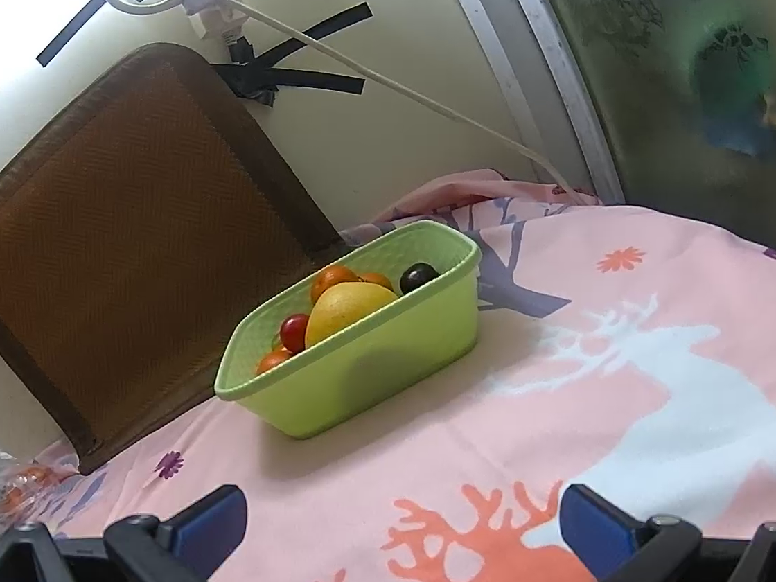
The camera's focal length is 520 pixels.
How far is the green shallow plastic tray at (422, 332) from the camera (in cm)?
28.0
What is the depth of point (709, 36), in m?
0.293
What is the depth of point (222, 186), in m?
0.473
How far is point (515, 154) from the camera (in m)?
0.567
